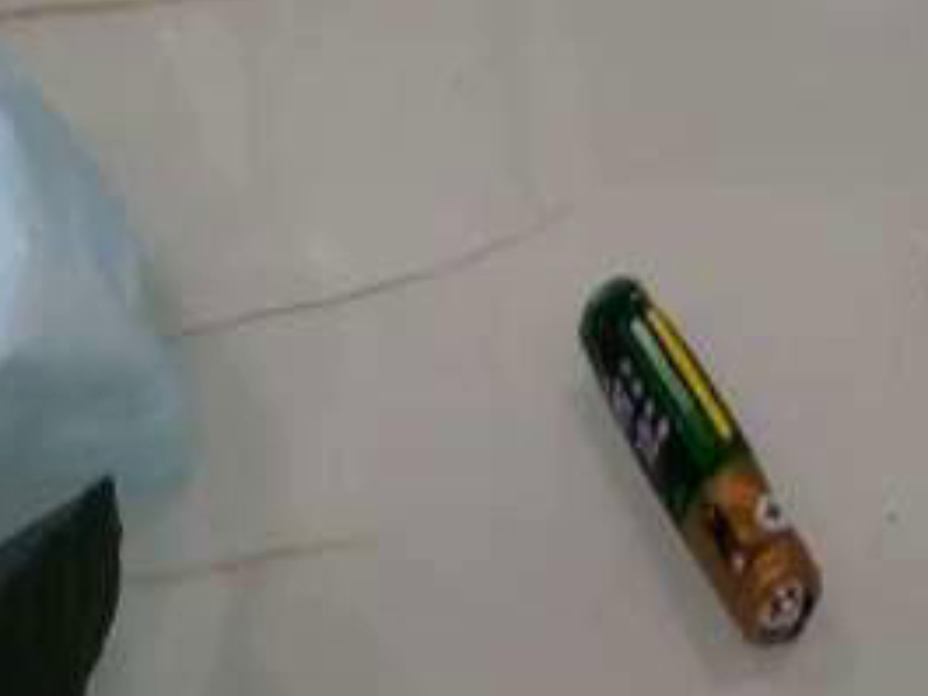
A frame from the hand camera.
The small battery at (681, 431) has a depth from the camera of 13.4 centimetres.
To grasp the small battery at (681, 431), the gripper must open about 1.1 centimetres.
